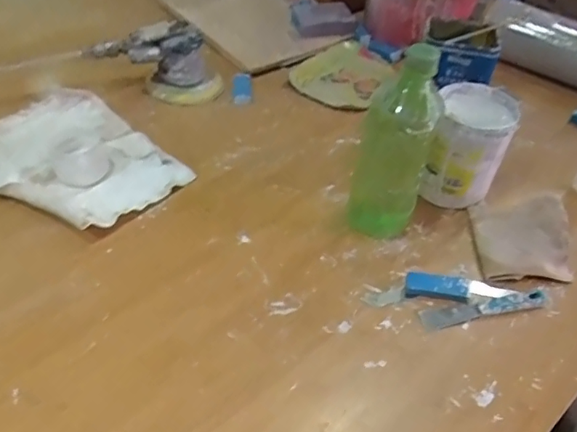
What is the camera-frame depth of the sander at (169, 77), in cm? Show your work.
Edge pixels: (84, 54), (203, 54)
Actual size parallel to the image plane ≈ 17.3 cm
Size in pixels = 203 - 84 = 119 px
Focal length ≈ 530 px
Distance from the camera = focal length * actual size / size in pixels = 530 * 17.3 / 119 = 77.1 cm
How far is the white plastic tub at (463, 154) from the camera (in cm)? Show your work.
Edge pixels: (482, 84), (457, 209)
Actual size parallel to the image plane ≈ 15.8 cm
Size in pixels = sqrt((482 - 457)^2 + (209 - 84)^2) = 127 px
Distance from the camera = focal length * actual size / size in pixels = 530 * 15.8 / 127 = 65.9 cm
